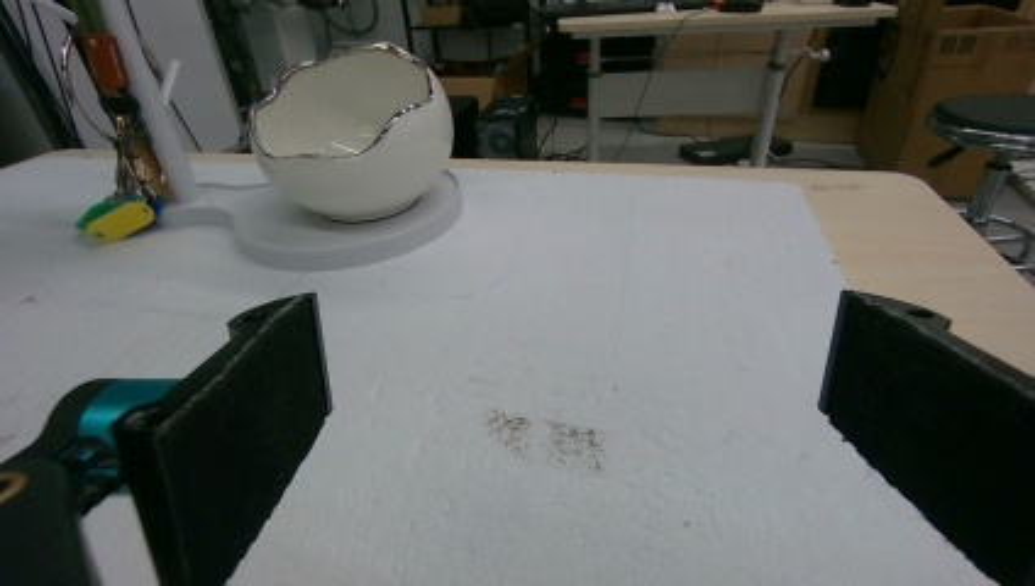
Planning a pinch grasp on the bowl: how wide is it? Use inches. A rough figure will do. Just the number.
=> 5
What distance separates the bowl from the camera? Use inches. A rough figure will do. Just the number.
=> 16
